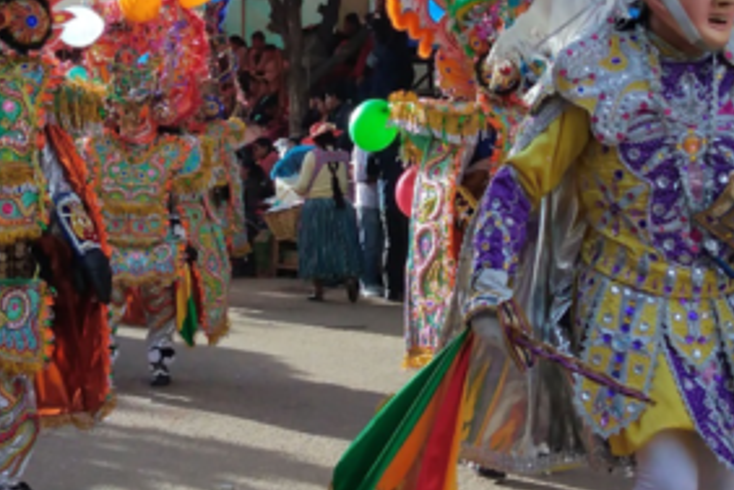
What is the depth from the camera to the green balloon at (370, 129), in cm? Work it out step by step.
Edge pixels: (373, 97), (373, 153)
Real size across the view ≈ 27.4 cm
Size in pixels = 153 − 97 = 56 px
Focal length ≈ 1490 px
Distance = focal length × real size ÷ size in pixels = 1490 × 27.4 ÷ 56 = 729.0 cm
